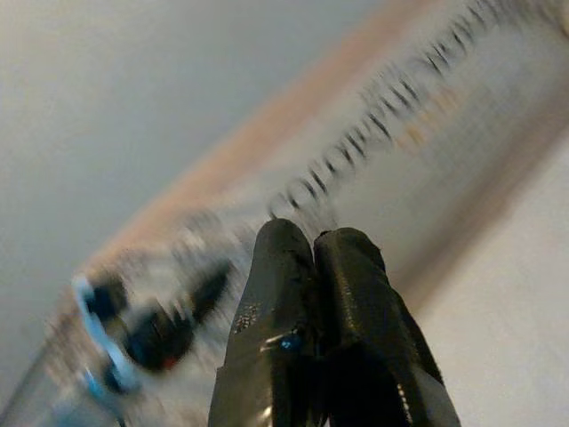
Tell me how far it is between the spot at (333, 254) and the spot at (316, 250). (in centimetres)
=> 1.0 cm
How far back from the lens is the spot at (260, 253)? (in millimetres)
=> 81 mm
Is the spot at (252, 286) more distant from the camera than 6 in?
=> no
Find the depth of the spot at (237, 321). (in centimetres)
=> 6.7 cm
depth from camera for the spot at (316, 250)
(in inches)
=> 3.4 in
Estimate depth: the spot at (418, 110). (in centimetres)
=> 72.2 cm
